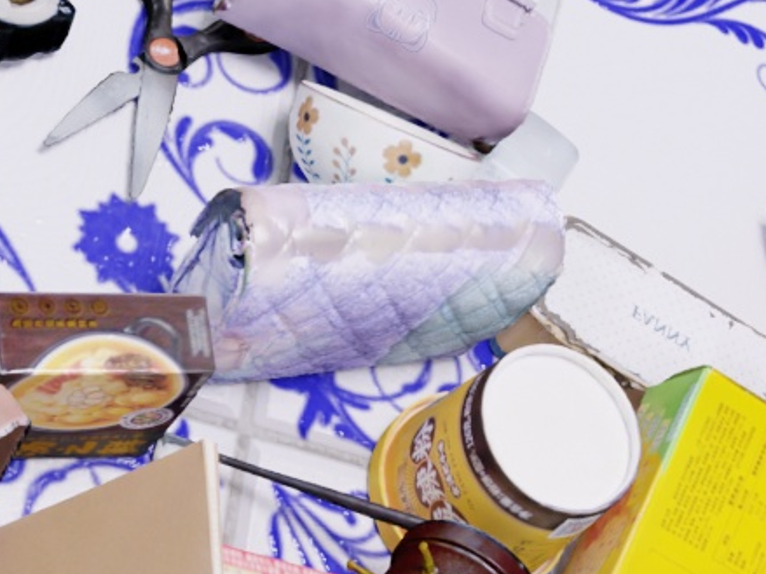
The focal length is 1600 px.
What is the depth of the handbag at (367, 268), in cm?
85.4
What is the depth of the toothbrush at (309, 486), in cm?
81.7
